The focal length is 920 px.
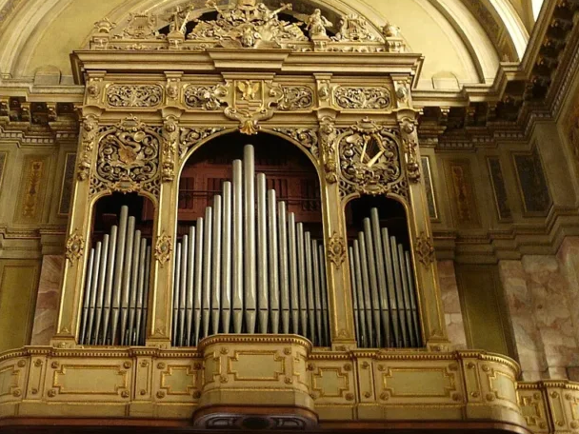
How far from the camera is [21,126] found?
15.3 metres

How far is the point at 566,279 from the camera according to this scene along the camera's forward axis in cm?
1388

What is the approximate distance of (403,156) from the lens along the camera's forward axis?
14.2m

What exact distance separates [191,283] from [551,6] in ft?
21.9

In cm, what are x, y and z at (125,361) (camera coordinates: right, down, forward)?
(-200, 175, 1113)

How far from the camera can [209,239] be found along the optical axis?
1325cm

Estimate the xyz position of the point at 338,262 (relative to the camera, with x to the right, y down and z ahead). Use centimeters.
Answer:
(68, 63, 1287)

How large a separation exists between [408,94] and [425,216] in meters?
2.33

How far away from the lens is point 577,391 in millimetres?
11944

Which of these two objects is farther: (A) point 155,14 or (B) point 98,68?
(A) point 155,14

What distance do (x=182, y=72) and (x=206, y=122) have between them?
1.06 meters

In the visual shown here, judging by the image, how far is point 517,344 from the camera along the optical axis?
13.5 m

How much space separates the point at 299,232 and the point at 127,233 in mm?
2518

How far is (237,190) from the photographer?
45.5 ft

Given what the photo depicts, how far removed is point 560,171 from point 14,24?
997cm

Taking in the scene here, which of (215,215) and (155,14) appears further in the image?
(155,14)

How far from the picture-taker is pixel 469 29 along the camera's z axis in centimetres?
1720

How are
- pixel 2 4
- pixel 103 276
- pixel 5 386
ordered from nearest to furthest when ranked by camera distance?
pixel 5 386
pixel 103 276
pixel 2 4

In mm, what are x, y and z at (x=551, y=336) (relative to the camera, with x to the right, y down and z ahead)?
(3761, 1712, 13516)

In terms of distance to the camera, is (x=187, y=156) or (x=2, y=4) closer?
(x=187, y=156)

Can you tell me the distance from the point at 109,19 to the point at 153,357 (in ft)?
27.0

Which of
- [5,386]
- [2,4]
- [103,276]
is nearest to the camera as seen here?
[5,386]

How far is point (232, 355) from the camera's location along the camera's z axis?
10.8 m
